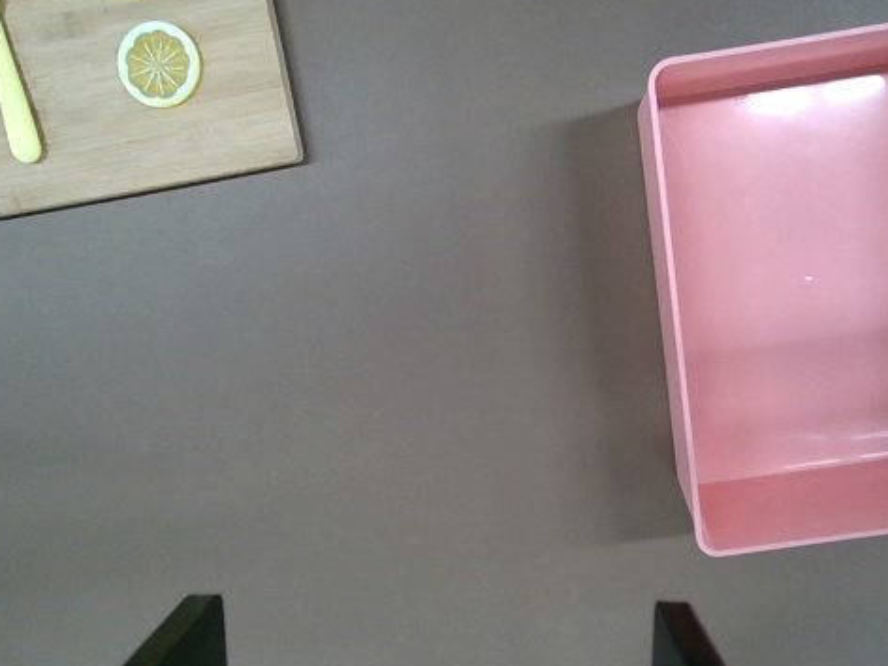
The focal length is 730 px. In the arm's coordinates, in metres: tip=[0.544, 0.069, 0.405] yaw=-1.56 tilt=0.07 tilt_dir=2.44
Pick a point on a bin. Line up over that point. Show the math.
Bin: at (668, 313)
Spot straight below the gripper: (498, 340)
Offset right in the image ≈ 0.117 m
Offset up in the image ≈ 0.029 m
Image right, in the arm's axes = (cos(yaw), sin(yaw)) = (cos(-1.56), sin(-1.56)) = (0.011, -1.000)
Image up, in the arm's axes = (-sin(yaw), cos(yaw)) = (1.000, 0.011)
Move = offset right · image right + offset up · image up = 0.117 · (0.011, -1.000) + 0.029 · (1.000, 0.011) = (0.030, -0.117) m
New position = tip + move = (0.544, 0.069) + (0.030, -0.117) = (0.574, -0.048) m
Distance to move = √(0.030² + (-0.117)²) = 0.121 m
Lined up before moving (within 0.02 m)? 0.121 ≥ 0.02, so no
